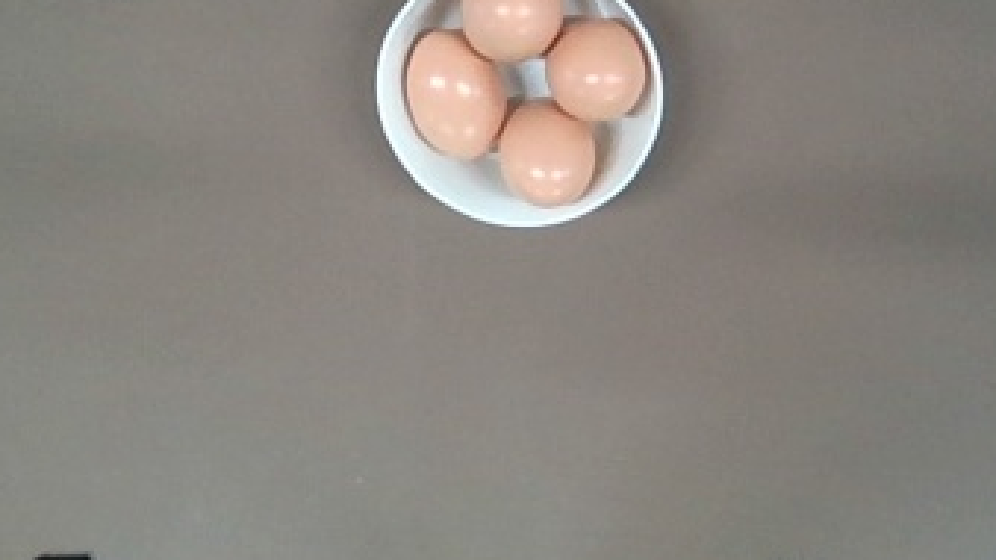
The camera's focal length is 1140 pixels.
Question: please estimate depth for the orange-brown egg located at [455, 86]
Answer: Looks like 481 mm.

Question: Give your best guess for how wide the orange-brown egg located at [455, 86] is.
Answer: Roughly 49 mm.

